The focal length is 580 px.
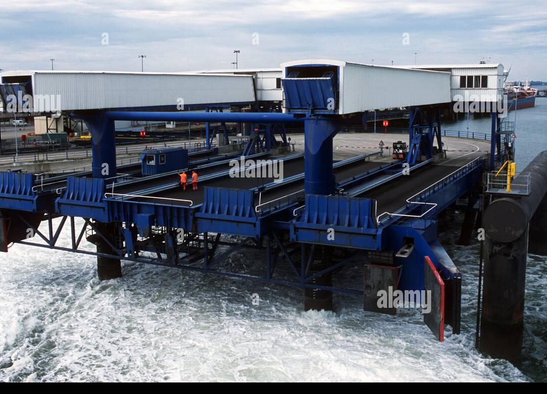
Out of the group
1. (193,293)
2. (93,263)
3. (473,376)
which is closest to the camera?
(473,376)

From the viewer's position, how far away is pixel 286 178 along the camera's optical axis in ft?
117

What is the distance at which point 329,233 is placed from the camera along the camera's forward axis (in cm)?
2357

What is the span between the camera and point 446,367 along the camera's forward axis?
2340 cm

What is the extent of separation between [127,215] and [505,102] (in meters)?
33.9

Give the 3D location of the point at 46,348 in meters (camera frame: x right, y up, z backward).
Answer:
(-9.96, -6.67, -25.42)

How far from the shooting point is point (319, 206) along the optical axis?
24038mm

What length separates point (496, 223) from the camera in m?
23.4

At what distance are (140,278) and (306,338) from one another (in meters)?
12.7

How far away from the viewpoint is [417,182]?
121 feet

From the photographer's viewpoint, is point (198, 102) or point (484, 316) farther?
point (198, 102)

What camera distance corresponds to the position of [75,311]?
29.4m

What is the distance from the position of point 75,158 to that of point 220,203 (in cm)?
3430

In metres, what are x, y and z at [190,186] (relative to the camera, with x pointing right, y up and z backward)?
(-4.77, 0.62, -33.31)

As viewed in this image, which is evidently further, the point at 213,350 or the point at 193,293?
the point at 193,293

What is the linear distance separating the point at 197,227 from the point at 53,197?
9.52 metres

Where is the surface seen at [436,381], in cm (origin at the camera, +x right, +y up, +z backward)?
(619, -701, -2245)

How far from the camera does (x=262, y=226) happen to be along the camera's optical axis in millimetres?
24976

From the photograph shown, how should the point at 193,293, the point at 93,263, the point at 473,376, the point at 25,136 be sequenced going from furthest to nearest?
1. the point at 25,136
2. the point at 93,263
3. the point at 193,293
4. the point at 473,376

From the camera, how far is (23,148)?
6447 centimetres

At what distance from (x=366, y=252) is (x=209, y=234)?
21596mm

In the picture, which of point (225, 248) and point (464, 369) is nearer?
point (464, 369)
